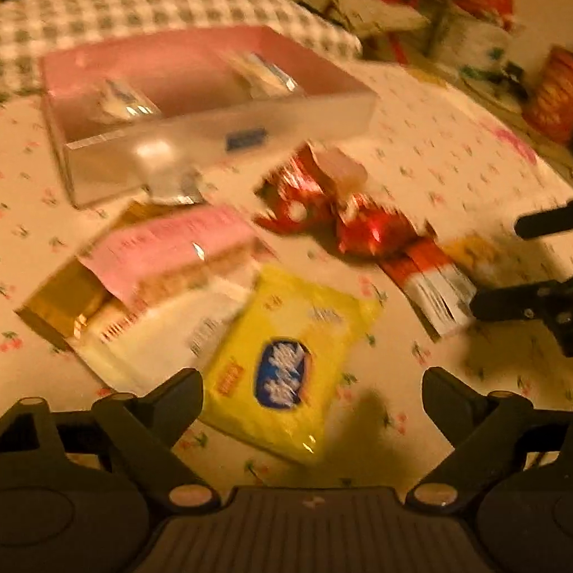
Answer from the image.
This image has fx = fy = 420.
[request] Does the yellow packet at pixel (289, 361) stretch wider than 4 cm?
[reply] yep
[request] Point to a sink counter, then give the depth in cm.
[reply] This image doesn't seem to have a sink counter in it.
[request] Point to the pink box, then give the depth in cm.
[reply] (214, 136), 26.2 cm
[request] Please report the distance between the lens and the pink packet. Answer in a sentence.
[reply] The distance between the lens and the pink packet is 18.6 cm.
[request] Give the pixel coordinates of a grey checked cushion.
[reply] (119, 14)
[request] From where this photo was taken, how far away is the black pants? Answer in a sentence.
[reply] I don't see the black pants anywhere in the frame.
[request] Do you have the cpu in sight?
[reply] nope
